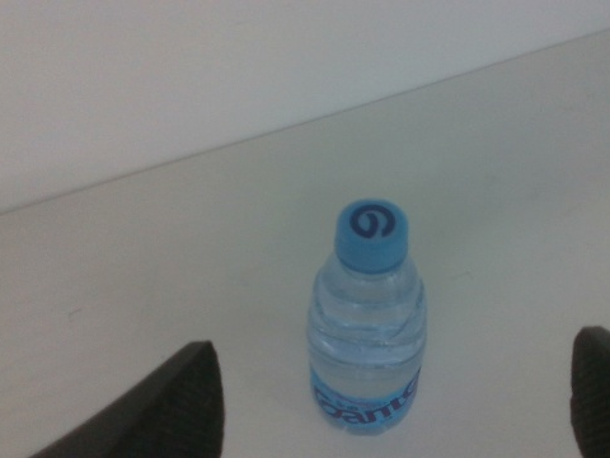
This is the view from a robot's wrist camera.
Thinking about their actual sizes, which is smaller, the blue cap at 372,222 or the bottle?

blue cap

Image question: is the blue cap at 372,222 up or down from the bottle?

up

